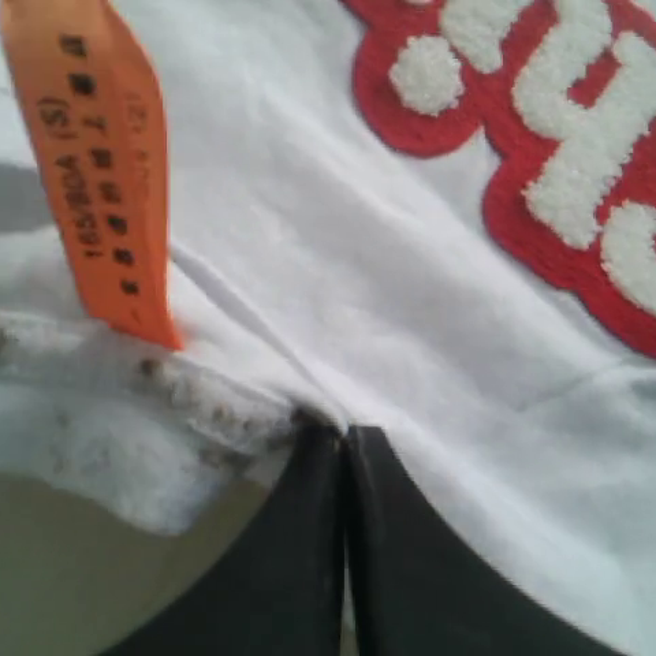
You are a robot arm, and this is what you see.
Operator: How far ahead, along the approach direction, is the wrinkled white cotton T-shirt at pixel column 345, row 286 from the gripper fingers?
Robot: About 55 millimetres
